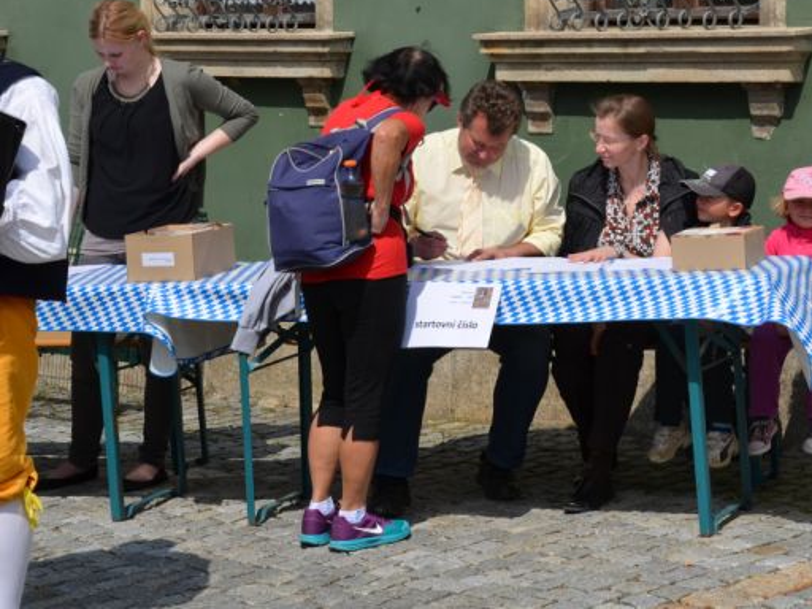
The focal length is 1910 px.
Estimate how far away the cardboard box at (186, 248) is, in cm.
660.2
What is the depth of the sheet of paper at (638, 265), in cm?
651.6
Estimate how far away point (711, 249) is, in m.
6.145
